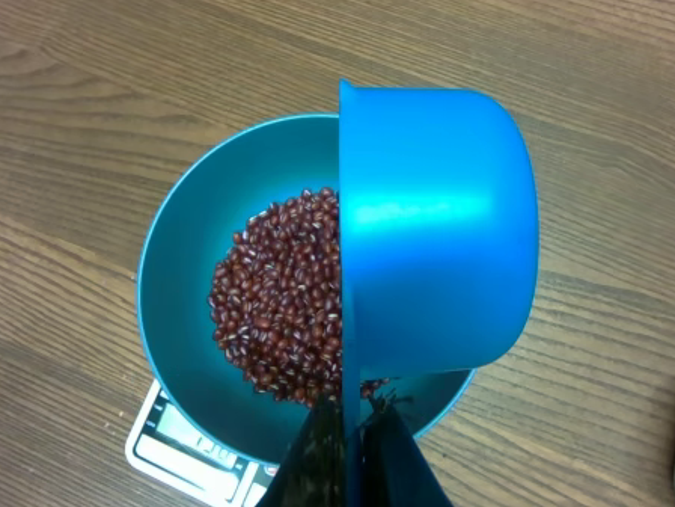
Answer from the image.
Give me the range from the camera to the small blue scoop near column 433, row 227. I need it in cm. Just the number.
9.1
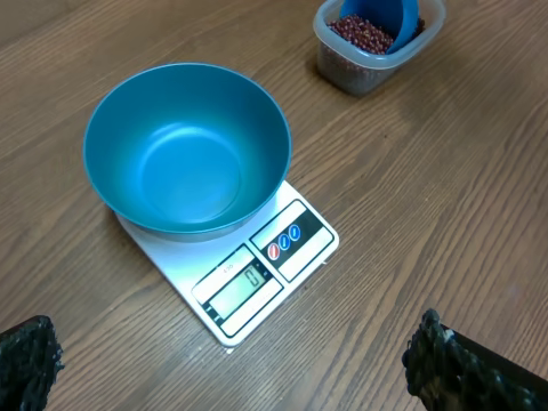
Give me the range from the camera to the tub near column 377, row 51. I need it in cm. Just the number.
45.0
